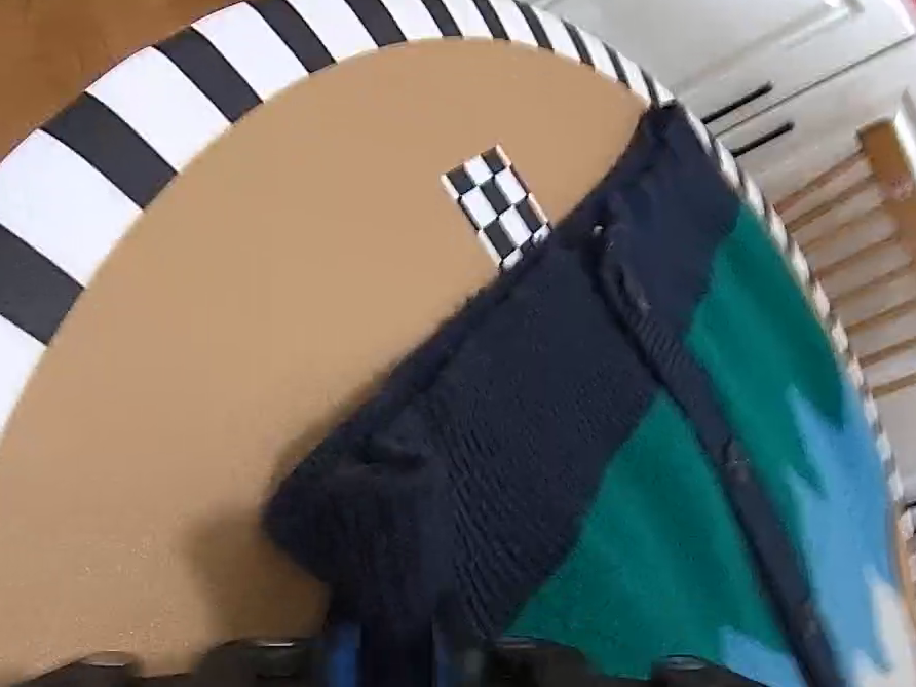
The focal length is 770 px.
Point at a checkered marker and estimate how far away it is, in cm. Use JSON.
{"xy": [488, 186], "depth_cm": 27.6}
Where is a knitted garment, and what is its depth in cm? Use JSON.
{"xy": [624, 459], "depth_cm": 28.5}
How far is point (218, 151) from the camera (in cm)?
19.0
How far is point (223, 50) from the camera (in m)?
0.200
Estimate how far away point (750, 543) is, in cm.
34.4
